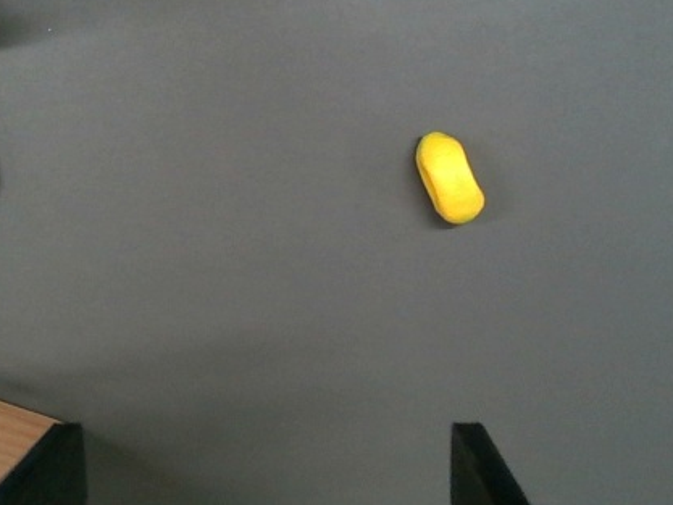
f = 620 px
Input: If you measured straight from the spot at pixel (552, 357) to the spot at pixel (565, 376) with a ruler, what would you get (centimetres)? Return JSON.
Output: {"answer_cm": 2.4}
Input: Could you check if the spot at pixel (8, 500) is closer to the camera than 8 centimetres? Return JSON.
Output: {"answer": false}
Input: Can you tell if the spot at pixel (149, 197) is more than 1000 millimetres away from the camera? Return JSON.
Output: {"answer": false}
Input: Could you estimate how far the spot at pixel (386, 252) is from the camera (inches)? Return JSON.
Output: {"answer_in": 23.8}
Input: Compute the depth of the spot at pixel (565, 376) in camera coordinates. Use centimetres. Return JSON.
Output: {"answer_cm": 63.5}
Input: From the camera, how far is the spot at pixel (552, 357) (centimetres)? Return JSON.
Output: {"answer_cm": 63.1}
